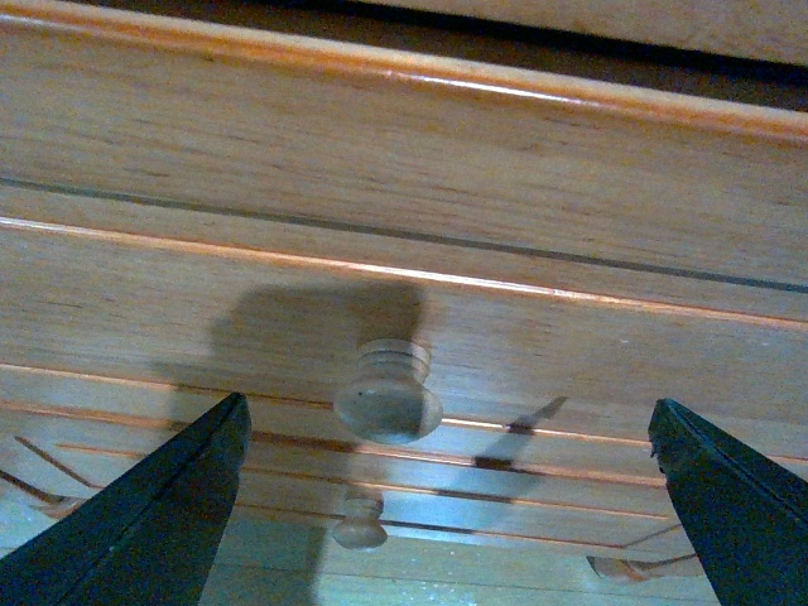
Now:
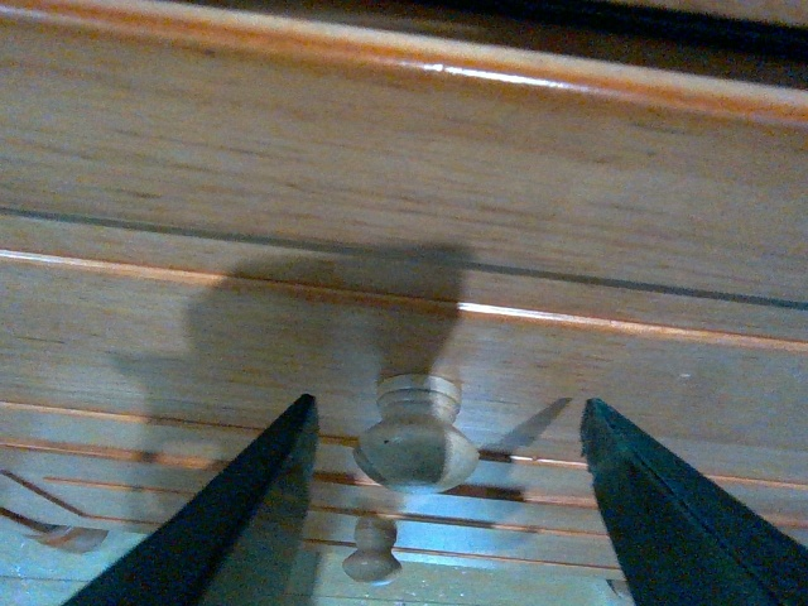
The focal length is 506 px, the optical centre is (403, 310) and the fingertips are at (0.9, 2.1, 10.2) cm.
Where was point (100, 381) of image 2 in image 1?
[113, 346]
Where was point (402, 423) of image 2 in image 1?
[374, 378]
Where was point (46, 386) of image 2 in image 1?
[64, 351]
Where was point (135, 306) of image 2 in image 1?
[146, 273]
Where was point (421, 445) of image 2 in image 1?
[391, 396]
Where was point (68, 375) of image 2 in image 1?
[85, 340]
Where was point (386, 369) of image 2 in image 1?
[364, 334]
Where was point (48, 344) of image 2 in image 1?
[67, 308]
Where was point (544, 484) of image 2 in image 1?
[520, 452]
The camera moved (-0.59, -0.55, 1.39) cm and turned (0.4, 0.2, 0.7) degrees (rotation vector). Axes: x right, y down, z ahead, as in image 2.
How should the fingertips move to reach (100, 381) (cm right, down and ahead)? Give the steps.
Match in image 1: (113, 346)
Lens distortion: small
With the camera's turn undone = (113, 346) rotated by (-0.4, -0.2, -0.7) degrees = (111, 353)
Parallax in y = 353 - 381 = -28 px
Pixels from centre = 353 - 310 = 43 px
Depth = (focal length * move down - pixels from centre * move ahead) / parallax = (506 * (-0.55) - 43 * 1.39) / (-28) = (-278.3 - 59.77) / (-28) = -338.07 / (-28) = 12.1 cm
Right of the camera = (x - centre x) * depth / focal length = (100 - 403) * 12.1 / 506 = -7.2 cm
Down from the camera = (y - centre y) * depth / focal length = (381 - 310) * 12.1 / 506 = 1.7 cm
From the fingertips = (right, down, depth) - fingertips = (-7.2, 1.7, 12.1) - (0.9, 2.1, 10.2) = (-8.1, -0.4, 1.9) cm
If I closed now, would that point be between the fingertips? no
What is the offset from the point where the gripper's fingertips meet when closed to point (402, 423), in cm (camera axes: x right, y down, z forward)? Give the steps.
Match in image 1: (374, 378)
Lens distortion: small
With the camera's turn undone = (374, 378) rotated by (-0.4, -0.2, -0.7) degrees = (373, 382)
Parallax in y = 382 - 423 = -41 px
Pixels from centre = 382 - 310 = 72 px
Depth = (focal length * move down - pixels from centre * move ahead) / parallax = (506 * (-0.55) - 72 * 1.39) / (-41) = (-278.3 - 100.08) / (-41) = -378.38 / (-41) = 9.2 cm
Right of the camera = (x - centre x) * depth / focal length = (402 - 403) * 9.2 / 506 = 0.0 cm
Down from the camera = (y - centre y) * depth / focal length = (423 - 310) * 9.2 / 506 = 2.1 cm
From the fingertips = (right, down, depth) - fingertips = (0.0, 2.1, 9.2) - (0.9, 2.1, 10.2) = (-0.9, 0.0, -1.0) cm
If I closed now, would that point be between the fingertips? yes
